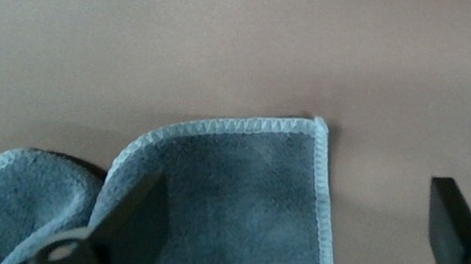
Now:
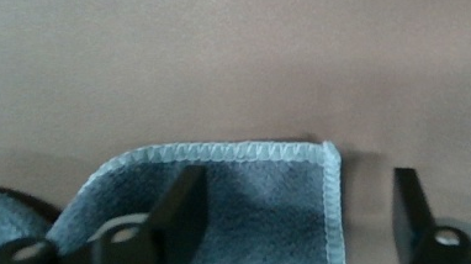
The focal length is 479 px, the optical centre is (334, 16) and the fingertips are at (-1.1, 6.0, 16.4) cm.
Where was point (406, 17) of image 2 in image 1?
[383, 21]
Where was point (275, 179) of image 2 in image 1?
[276, 147]
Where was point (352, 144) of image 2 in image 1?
[338, 120]
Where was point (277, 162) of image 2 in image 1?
[278, 134]
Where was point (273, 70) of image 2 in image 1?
[276, 62]
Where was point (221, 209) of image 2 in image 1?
[232, 171]
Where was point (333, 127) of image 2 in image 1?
[323, 107]
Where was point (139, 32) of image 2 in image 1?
[169, 30]
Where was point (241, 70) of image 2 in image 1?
[250, 62]
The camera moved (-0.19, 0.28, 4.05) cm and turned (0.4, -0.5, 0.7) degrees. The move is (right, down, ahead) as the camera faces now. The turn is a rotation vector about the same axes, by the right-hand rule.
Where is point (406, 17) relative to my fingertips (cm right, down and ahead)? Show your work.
Same point in image 1: (383, 21)
Lens distortion: small
Corrected for the turn = (383, 21) rotated by (-0.4, 0.5, -0.7) degrees = (387, 24)
Disparity in x = 387 - 406 = -19 px
Pixels from centre = 387 - 334 = 53 px
Depth = (focal length · move right - pixels from centre · move ahead) / disparity = (479 · (-0.19) - 53 · 4.05) / (-19) = (-91.01 - 214.65) / (-19) = -305.66 / (-19) = 16.1 cm
Right of the camera = (x - centre x) · depth / focal length = (406 - 334) · 16.1 / 479 = 2.4 cm
Down from the camera = (y - centre y) · depth / focal length = (17 - 16) · 16.1 / 479 = 0.0 cm
From the fingertips = (right, down, depth) - fingertips = (2.4, 0.0, 16.1) - (-1.1, 6.0, 16.4) = (3.5, -6.0, -0.3) cm
Between the fingers? no
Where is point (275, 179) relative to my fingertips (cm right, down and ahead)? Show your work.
Same point in image 1: (276, 147)
Lens distortion: small
Corrected for the turn = (276, 147) rotated by (-0.4, 0.5, -0.7) degrees = (282, 151)
Disparity in y = 151 - 179 = -28 px
Pixels from centre = 151 - 16 = 135 px
Depth = (focal length · move down - pixels from centre · move ahead) / disparity = (479 · 0.28 - 135 · 4.05) / (-28) = (134.12 - 546.75) / (-28) = -412.63 / (-28) = 14.7 cm
Right of the camera = (x - centre x) · depth / focal length = (275 - 334) · 14.7 / 479 = -1.8 cm
Down from the camera = (y - centre y) · depth / focal length = (179 - 16) · 14.7 / 479 = 5.0 cm
From the fingertips = (right, down, depth) - fingertips = (-1.8, 5.0, 14.7) - (-1.1, 6.0, 16.4) = (-0.7, -1.0, -1.7) cm
Between the fingers? maybe
